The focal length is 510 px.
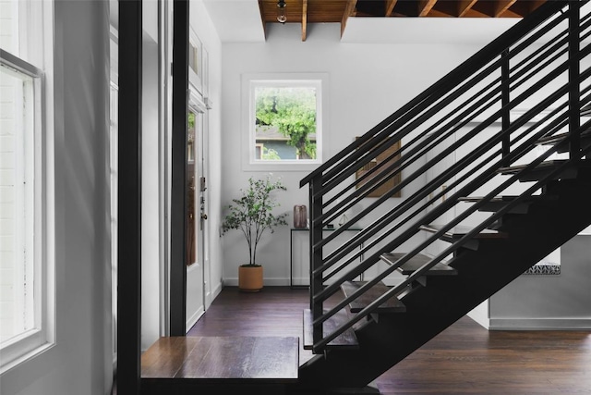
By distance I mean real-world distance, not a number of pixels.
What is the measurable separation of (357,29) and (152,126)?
3.32 metres

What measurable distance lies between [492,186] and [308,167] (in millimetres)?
2144

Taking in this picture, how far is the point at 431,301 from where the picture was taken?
2471 mm

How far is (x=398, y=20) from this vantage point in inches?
214

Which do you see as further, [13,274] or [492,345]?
[492,345]

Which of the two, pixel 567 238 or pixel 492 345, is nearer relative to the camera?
pixel 567 238

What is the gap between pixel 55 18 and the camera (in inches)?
75.1

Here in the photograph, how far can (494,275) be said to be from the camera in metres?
2.45

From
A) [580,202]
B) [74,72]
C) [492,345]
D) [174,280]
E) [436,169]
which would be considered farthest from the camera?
[436,169]

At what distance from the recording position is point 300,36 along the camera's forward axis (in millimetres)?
6254

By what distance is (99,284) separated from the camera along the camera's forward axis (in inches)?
88.6

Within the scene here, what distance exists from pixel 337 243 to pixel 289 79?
2095mm

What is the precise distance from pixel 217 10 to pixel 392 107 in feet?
7.89

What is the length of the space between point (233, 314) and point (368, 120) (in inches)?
115

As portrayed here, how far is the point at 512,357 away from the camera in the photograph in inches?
138

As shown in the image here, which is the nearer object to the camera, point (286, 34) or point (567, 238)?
point (567, 238)

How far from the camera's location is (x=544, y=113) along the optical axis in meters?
6.10

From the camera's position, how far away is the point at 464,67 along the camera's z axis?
250cm

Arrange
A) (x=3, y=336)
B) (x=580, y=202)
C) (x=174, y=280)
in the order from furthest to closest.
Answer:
1. (x=174, y=280)
2. (x=580, y=202)
3. (x=3, y=336)

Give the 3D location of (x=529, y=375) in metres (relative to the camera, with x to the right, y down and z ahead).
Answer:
(1.44, 1.09, 3.15)

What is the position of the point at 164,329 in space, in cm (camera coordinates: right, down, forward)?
(-83, 84, 327)

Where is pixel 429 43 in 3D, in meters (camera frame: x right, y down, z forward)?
(1.63, -1.87, 6.21)

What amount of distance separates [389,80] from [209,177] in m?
2.55
